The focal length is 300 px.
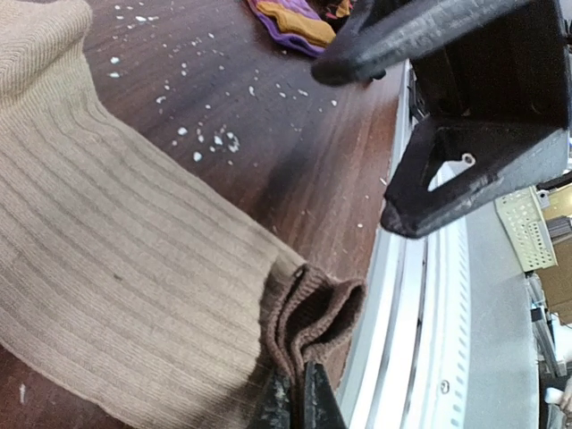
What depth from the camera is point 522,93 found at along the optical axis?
8.3 centimetres

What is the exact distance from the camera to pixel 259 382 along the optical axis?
0.09 meters

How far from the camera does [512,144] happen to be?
7.8cm

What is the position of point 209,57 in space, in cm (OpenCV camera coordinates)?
(-4.4, -8.7, 13.8)

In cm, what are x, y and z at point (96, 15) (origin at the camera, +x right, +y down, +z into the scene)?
(-9.4, -9.9, 9.8)

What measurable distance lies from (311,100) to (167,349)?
16.6cm

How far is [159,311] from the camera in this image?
0.08 m

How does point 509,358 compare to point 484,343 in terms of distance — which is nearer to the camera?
point 484,343

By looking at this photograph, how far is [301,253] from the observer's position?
0.425 ft

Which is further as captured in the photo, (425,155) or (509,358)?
(509,358)

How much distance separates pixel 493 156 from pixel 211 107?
115 mm

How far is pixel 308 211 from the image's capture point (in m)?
0.14

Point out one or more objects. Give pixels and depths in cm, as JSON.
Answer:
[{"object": "desk", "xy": [269, 134], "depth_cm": 14.5}]

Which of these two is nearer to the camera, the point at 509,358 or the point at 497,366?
the point at 497,366

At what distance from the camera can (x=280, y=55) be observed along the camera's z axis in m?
0.18

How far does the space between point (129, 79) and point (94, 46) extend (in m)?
0.03

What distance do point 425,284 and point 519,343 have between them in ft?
1.04

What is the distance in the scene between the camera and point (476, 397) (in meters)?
0.19
